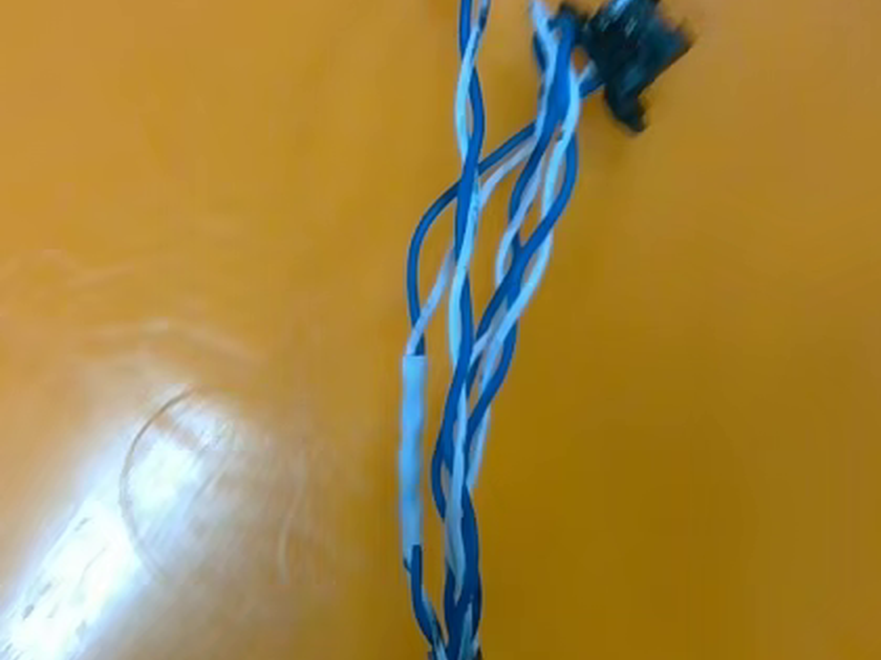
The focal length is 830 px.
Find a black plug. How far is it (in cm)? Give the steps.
Location: (630, 45)
Opposite edges: (598, 80), (683, 26)
Apparent span = sqrt((683 - 598)^2 + (80 - 26)^2) = 101 px
Real span: about 1.1 cm
Depth = focal length * real span / apparent span = 830 * 1.1 / 101 = 9.0 cm
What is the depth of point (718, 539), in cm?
11.1
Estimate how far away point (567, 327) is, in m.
0.10
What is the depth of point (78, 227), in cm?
10.2
